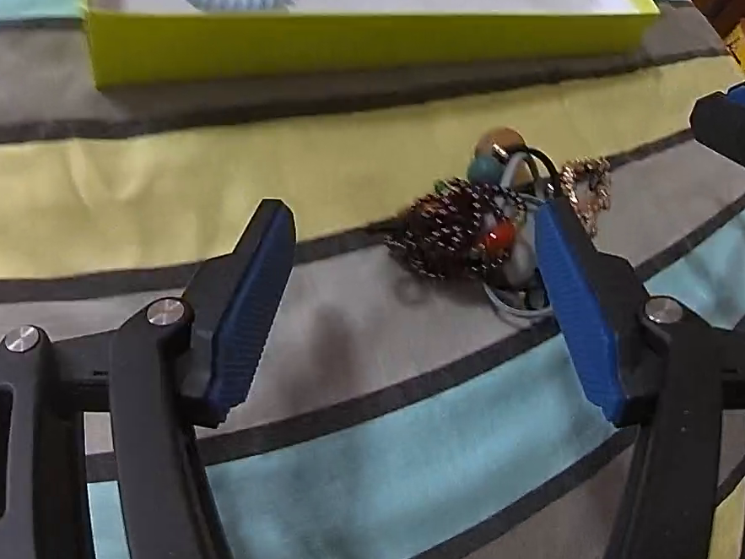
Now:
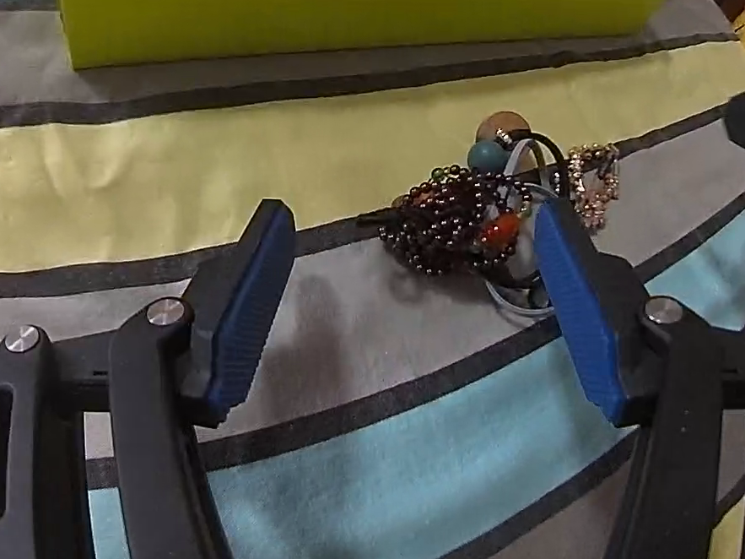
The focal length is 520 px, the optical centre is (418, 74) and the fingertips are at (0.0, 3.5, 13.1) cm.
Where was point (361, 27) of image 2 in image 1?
[367, 50]
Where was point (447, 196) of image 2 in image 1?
[449, 206]
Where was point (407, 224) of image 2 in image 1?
[411, 232]
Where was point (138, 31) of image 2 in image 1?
[157, 52]
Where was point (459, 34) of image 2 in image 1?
[460, 54]
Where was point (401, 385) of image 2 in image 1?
[406, 381]
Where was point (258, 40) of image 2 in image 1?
[270, 61]
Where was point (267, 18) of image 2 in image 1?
[277, 40]
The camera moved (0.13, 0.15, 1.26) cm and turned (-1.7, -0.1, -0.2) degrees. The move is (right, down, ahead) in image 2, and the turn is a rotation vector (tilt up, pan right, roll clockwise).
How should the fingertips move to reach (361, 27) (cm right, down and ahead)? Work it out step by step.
Match in image 1: (367, 50)
Lens distortion: small
With the camera's turn undone = (367, 50) rotated by (1.7, 0.1, 0.2) degrees = (368, 34)
Shift in x = 368 − 361 = 7 px, too small to triangulate
Depth ≈ 18.1 cm
Right of the camera = (x − centre x) × depth ÷ focal length = (361 − 418) × 18.1 ÷ 520 = -2.0 cm
Down from the camera = (y − centre y) × depth ÷ focal length = (27 − 74) × 18.1 ÷ 520 = -1.6 cm
Offset = (right, down, depth) − fingertips = (-2.0, -1.6, 18.1) − (0.0, 3.5, 13.1) = (-2.0, -5.1, 5.0) cm
If I closed now, would that point be between the fingertips? no
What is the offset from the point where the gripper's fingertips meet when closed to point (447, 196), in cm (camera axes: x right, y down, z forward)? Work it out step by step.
Match in image 1: (449, 206)
Lens distortion: small
With the camera's turn undone = (449, 206) rotated by (1.7, 0.1, 0.2) degrees = (449, 190)
Shift in y = 190 − 196 = -6 px, too small to triangulate
Depth ≈ 14.5 cm
Right of the camera = (x − centre x) × depth ÷ focal length = (447 − 418) × 14.5 ÷ 520 = 0.8 cm
Down from the camera = (y − centre y) × depth ÷ focal length = (196 − 74) × 14.5 ÷ 520 = 3.4 cm
Offset = (right, down, depth) − fingertips = (0.8, 3.4, 14.5) − (0.0, 3.5, 13.1) = (0.8, -0.1, 1.4) cm
If I closed now, would that point be between the fingertips? maybe
